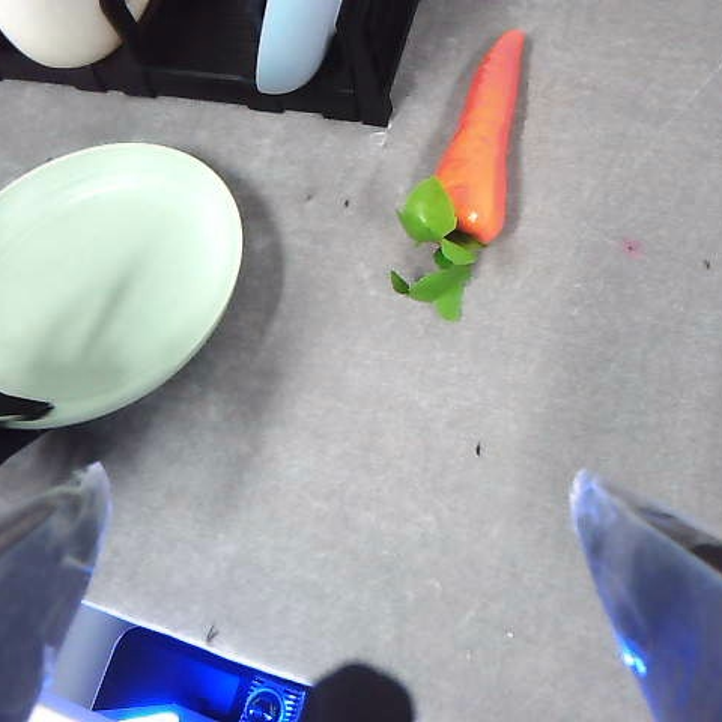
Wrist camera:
If the blue plate @ x=292, y=36 were picked up and set down at the cream-white plate @ x=56, y=30, it would have traveled across the image to the left.
The side of the image the rack @ x=200, y=68 must move toward to reach the cream-white plate @ x=56, y=30 is the left.
